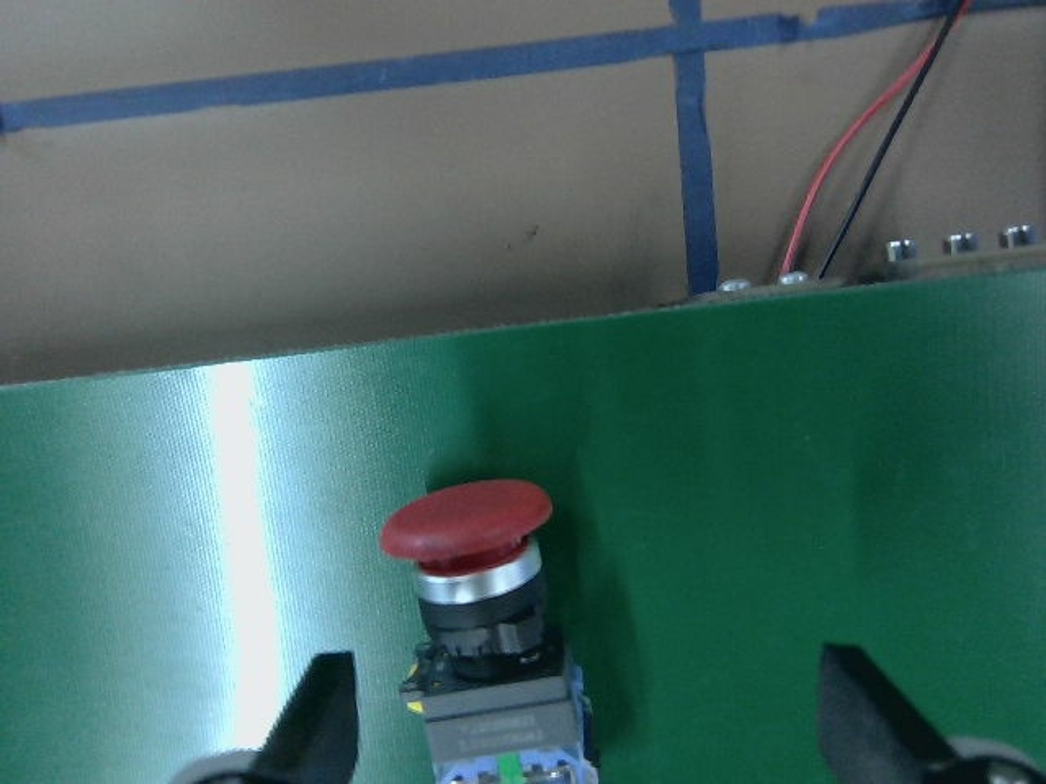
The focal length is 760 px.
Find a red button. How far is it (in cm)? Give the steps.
Location: (469, 526)
Edges: (381, 543), (549, 512)
Apparent size = sqrt((549 - 381)^2 + (543 - 512)^2) = 171 px
Real size ≈ 4.0 cm
Depth = focal length * real size / apparent size = 760 * 4.0 / 171 = 17.8 cm
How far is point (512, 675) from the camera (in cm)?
17.1
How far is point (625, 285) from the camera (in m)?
0.25
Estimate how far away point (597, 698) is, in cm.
19.6
